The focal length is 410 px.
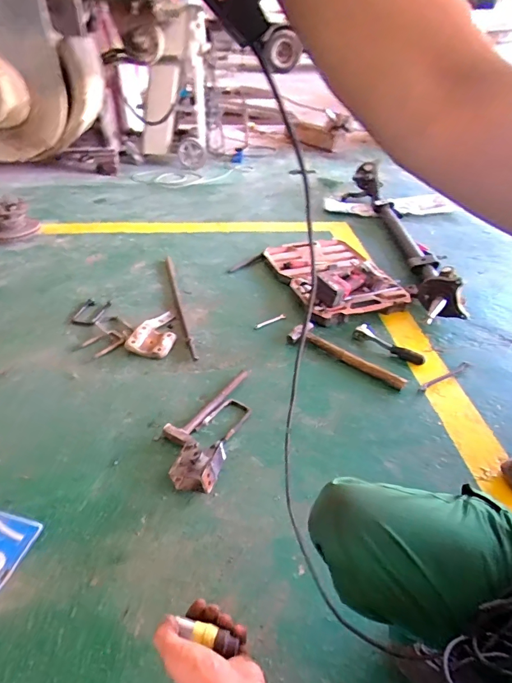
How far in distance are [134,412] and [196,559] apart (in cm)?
43.1

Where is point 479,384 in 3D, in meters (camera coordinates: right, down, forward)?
(0.643, 0.124, 1.189)

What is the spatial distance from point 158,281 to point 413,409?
1.042m

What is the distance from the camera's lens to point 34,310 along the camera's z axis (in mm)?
1482

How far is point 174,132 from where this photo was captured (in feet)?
8.680

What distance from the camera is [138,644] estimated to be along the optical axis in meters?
0.670

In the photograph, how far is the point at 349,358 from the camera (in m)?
1.251

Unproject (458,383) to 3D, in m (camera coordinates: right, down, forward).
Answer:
(0.581, 0.121, 1.185)

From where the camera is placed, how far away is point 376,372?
3.952 ft

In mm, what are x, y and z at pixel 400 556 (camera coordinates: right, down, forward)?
(173, 258, 487)

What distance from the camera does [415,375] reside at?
3.942ft

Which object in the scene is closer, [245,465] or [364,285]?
[245,465]

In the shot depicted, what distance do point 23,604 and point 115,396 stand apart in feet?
1.686

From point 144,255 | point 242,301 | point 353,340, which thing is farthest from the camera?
point 144,255

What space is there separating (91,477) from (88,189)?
74.93 inches

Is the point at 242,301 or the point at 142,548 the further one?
the point at 242,301

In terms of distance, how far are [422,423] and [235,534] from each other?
557 mm

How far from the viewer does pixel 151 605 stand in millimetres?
703

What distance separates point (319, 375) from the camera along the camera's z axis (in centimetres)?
120.8

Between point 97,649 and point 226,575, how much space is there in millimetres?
242

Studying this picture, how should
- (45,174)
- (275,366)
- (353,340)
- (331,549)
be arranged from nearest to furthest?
(331,549), (275,366), (353,340), (45,174)

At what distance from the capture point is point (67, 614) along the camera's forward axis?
702 mm

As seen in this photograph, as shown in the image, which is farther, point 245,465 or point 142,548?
point 245,465
